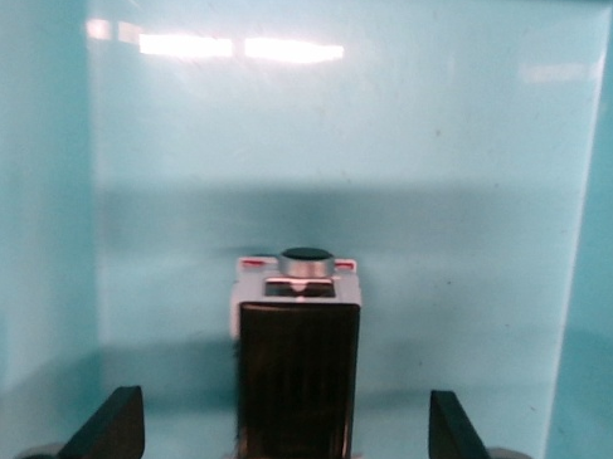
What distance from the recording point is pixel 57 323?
18.5 centimetres

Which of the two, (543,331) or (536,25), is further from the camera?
(543,331)

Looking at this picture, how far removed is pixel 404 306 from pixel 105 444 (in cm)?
14.3

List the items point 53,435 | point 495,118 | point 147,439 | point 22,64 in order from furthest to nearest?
point 147,439 > point 495,118 > point 53,435 > point 22,64

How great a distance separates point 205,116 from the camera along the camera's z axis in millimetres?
205

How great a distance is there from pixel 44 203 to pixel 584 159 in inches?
8.86

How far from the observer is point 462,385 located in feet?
0.78

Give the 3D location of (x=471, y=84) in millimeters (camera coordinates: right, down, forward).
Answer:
(72, -63, 208)

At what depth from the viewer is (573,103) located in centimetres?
21.3

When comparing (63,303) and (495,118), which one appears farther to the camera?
(495,118)

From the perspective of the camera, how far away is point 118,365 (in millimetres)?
225

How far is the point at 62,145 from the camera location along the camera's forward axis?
18.1cm

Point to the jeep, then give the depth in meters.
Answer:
[297,405], 0.172 meters

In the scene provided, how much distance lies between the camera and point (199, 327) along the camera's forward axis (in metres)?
0.22

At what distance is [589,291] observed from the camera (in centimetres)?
21.6

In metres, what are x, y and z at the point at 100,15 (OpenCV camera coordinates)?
(-0.082, -0.085, 0.194)

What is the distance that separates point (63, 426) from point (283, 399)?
0.09 metres

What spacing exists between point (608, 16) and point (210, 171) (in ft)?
0.60
